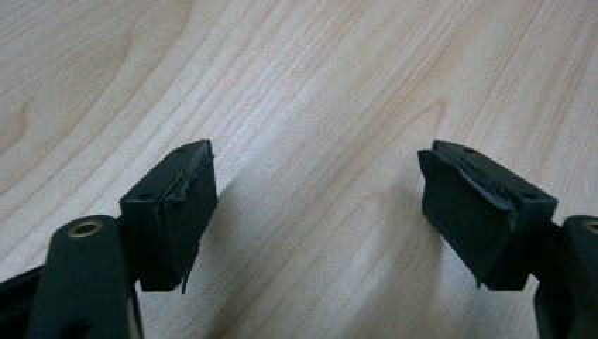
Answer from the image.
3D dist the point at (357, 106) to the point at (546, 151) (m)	0.071
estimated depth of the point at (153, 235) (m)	0.063
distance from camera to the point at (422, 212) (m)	0.102
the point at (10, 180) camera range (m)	0.107
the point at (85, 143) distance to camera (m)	0.113
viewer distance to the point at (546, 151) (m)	0.111
